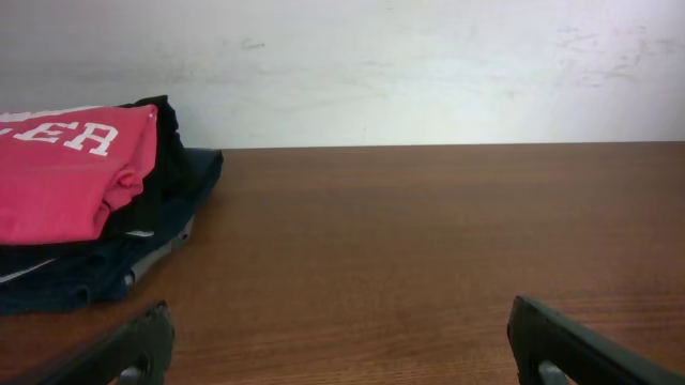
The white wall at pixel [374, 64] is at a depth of 57.7 centimetres.
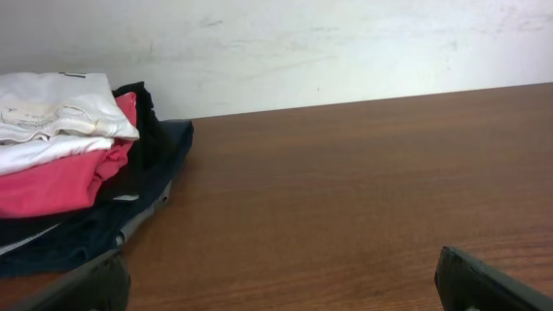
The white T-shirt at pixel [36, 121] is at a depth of 36.8 centimetres.
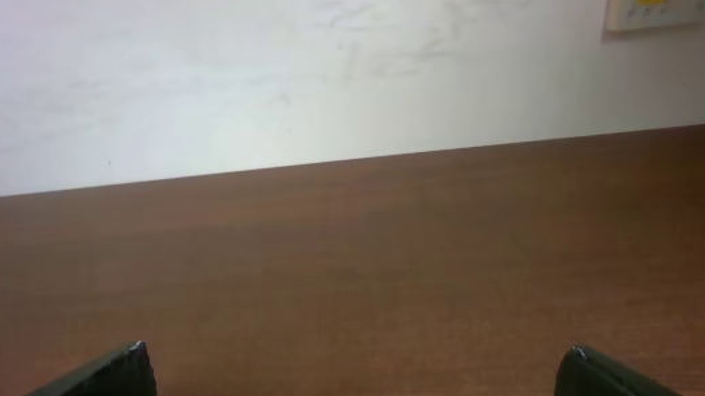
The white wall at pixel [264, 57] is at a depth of 56.5 centimetres.
